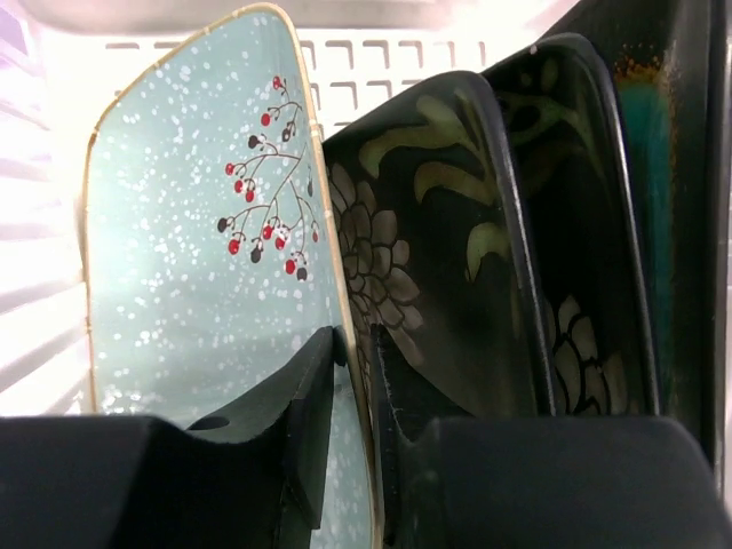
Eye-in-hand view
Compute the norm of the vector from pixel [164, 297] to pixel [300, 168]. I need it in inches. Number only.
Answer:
3.4
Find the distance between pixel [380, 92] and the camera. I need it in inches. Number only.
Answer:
10.3
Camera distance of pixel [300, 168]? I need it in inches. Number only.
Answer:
6.2
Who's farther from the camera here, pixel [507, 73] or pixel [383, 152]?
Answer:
pixel [383, 152]
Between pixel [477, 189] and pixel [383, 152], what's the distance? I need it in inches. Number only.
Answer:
1.6
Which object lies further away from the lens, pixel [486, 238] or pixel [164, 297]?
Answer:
pixel [164, 297]
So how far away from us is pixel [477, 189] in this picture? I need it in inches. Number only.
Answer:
4.4
